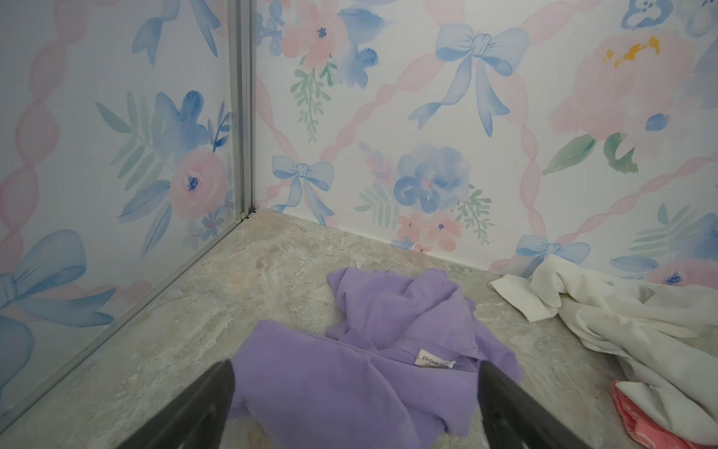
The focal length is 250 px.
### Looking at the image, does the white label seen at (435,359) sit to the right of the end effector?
Yes.

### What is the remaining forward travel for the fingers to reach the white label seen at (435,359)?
0.127 m.

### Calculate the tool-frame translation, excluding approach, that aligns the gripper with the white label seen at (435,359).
Right 0.093 m, down 0.158 m.

